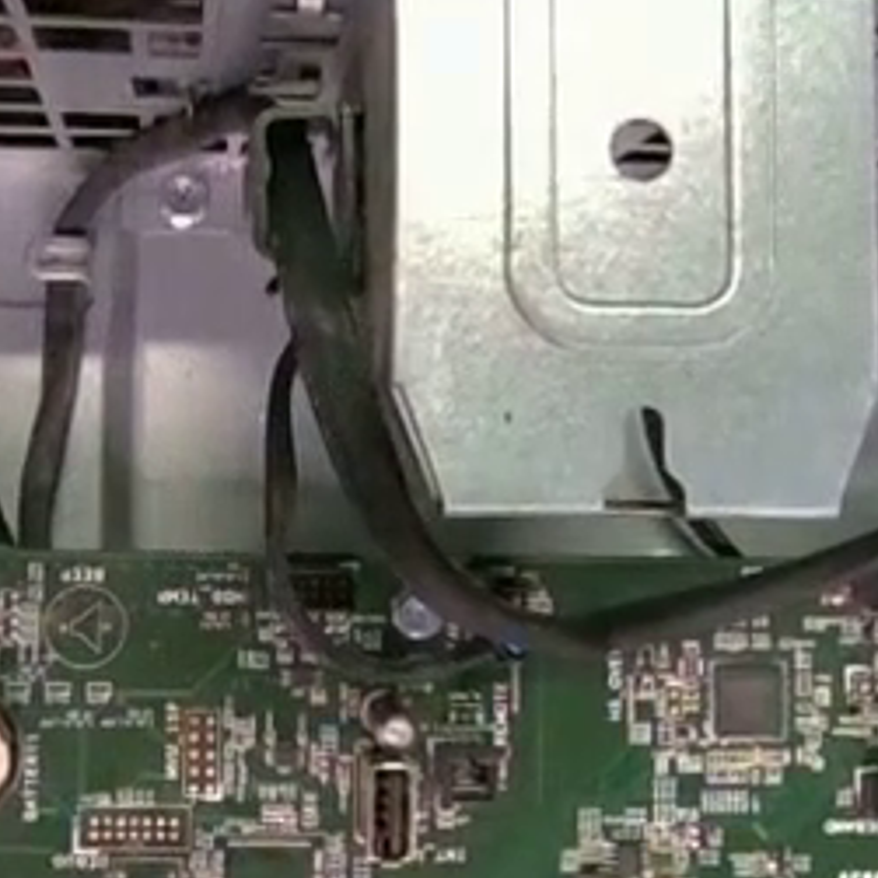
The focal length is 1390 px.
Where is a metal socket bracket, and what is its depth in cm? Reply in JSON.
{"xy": [624, 117], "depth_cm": 13.5}
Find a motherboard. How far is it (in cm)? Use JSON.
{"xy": [757, 841], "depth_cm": 21.3}
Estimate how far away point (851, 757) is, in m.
0.215
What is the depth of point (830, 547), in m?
0.209
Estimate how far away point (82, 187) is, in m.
0.220
